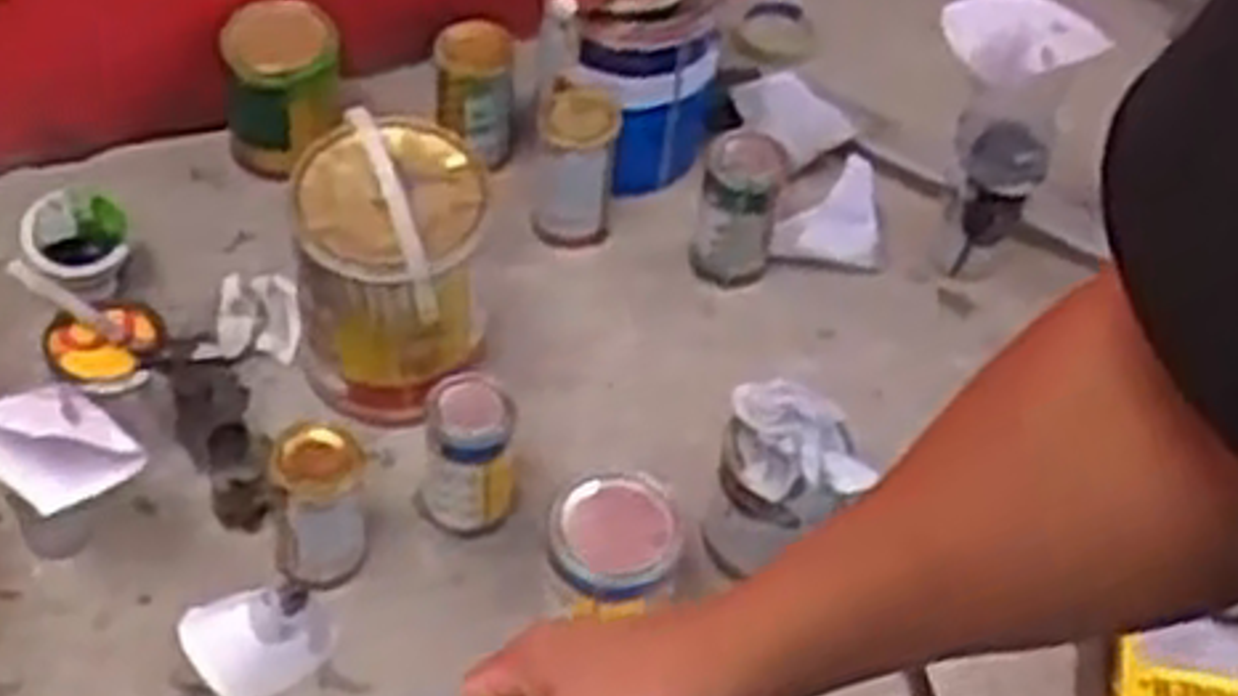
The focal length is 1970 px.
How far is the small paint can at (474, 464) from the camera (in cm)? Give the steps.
Endpoints: (469, 370), (469, 538)
Actual span ≈ 13.7 cm
Span in pixels = 538 - 370 = 168 px
Distance = focal length × actual span / span in pixels = 1970 × 13.7 / 168 = 160.6 cm
